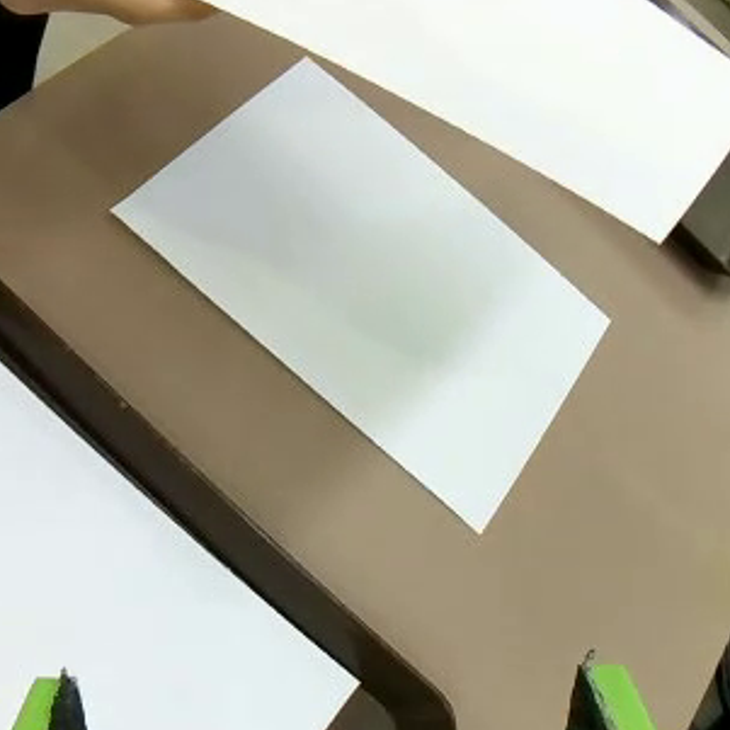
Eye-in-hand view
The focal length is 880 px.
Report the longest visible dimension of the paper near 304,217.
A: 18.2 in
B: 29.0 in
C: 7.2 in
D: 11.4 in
D
